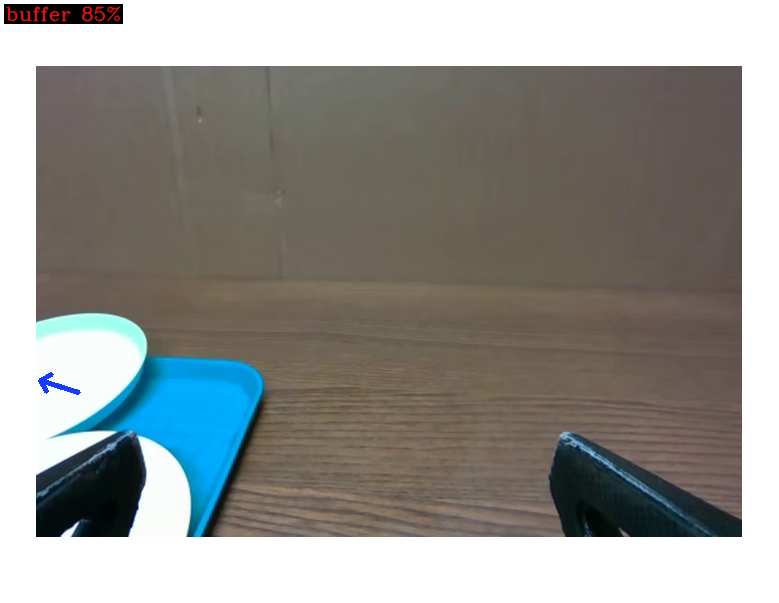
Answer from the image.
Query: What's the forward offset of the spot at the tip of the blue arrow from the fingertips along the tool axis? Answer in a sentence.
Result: Along the tool axis, the spot at the tip of the blue arrow sits beyond the tool tip by 26.0 centimeters.
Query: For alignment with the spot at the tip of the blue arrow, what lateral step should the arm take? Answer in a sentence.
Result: Measured sideways from the fingers, the position of the spot at the tip of the blue arrow is 29.2 centimeters left.
